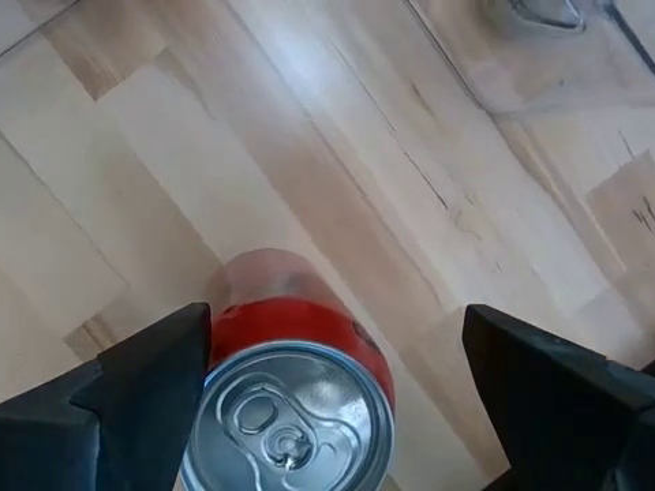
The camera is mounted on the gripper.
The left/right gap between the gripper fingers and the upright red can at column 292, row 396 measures 11mm left.
